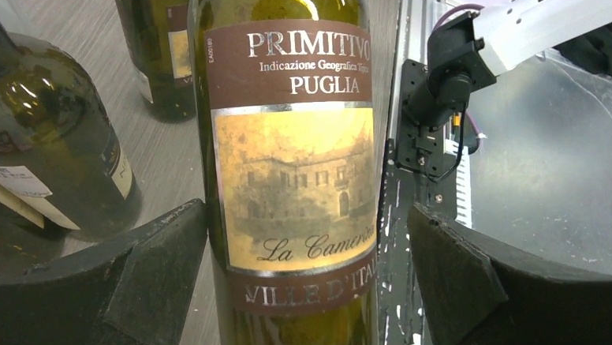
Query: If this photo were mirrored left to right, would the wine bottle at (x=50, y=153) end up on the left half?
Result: No
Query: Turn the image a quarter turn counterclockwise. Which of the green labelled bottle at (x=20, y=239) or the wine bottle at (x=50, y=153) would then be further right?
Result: The green labelled bottle
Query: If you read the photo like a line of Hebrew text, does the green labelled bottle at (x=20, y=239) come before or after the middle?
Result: After
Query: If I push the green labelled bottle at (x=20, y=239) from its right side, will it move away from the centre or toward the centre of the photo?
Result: Away from the centre
